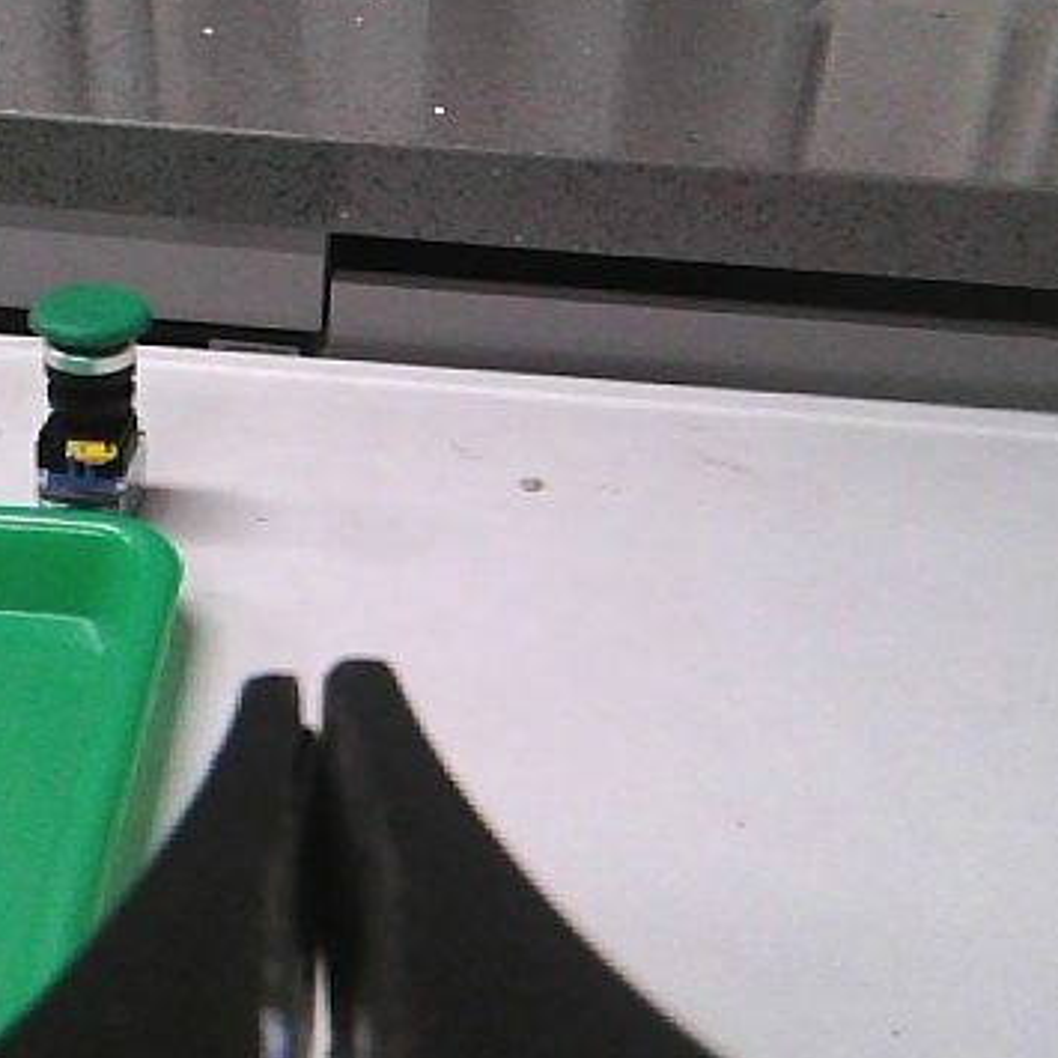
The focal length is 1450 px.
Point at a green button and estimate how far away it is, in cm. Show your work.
Position in the image: (81, 317)
Edges: (31, 317), (150, 317)
Size in pixels = 150 - 31 = 119 px
Actual size ≈ 3.7 cm
Depth = focal length × actual size / size in pixels = 1450 × 3.7 / 119 = 45.1 cm
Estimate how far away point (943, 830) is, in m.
0.379
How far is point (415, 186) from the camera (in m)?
0.570
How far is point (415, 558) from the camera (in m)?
0.480
